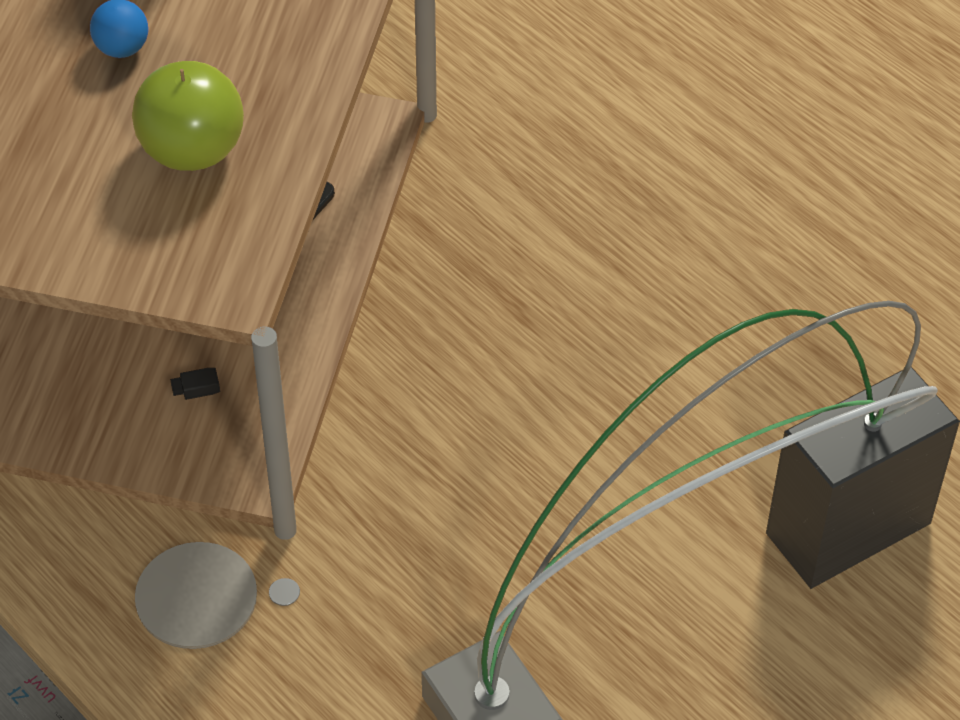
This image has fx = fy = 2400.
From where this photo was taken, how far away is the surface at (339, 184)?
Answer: About 2.0 m
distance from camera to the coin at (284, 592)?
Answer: About 1.8 m
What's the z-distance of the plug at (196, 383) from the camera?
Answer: About 1.9 m
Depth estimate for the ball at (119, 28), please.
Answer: About 1.8 m
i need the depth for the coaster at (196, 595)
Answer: About 1.8 m
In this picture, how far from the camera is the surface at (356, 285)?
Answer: About 1.9 m
